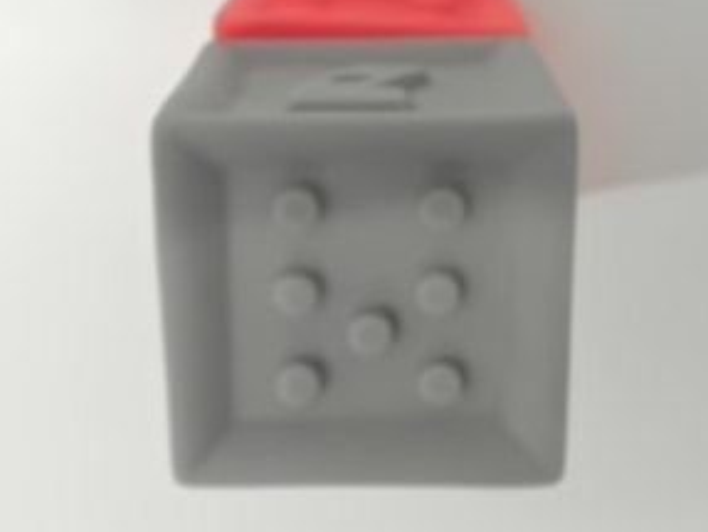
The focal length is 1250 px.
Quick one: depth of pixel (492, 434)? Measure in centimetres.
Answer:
The depth is 17.8 cm.
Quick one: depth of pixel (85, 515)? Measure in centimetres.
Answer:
The depth is 30.4 cm.
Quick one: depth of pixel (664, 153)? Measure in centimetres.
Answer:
The depth is 26.9 cm.
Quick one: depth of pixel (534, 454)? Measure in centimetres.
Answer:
The depth is 17.8 cm.
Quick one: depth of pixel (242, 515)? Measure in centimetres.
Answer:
The depth is 30.3 cm.
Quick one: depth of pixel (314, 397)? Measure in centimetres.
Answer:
The depth is 17.6 cm.
